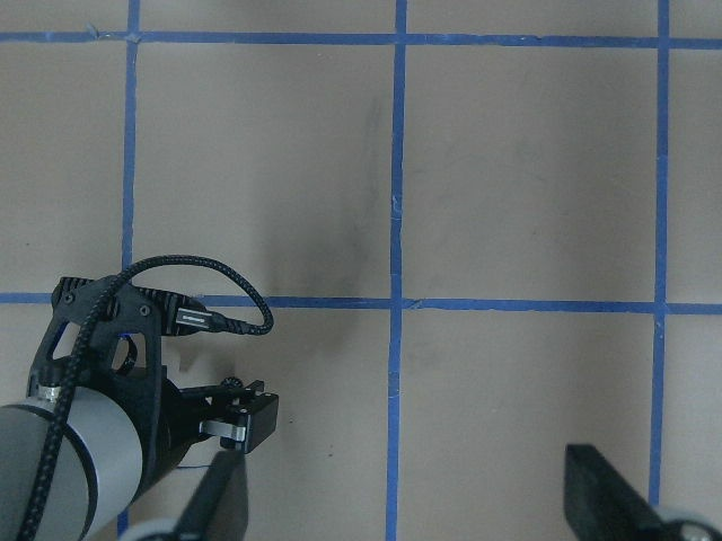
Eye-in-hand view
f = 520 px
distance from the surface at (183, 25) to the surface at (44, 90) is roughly 14.1cm
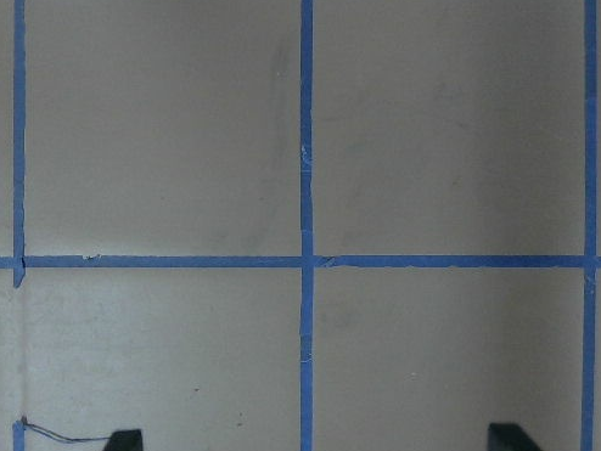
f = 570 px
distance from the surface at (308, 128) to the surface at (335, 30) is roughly 8.5cm
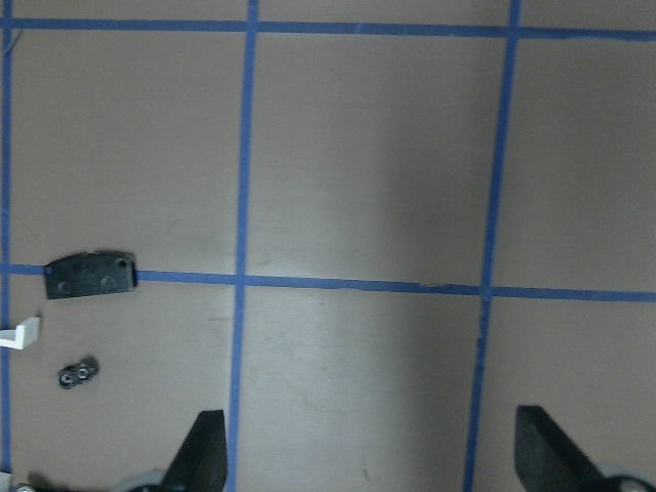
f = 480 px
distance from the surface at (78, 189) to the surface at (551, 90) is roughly 46.0cm
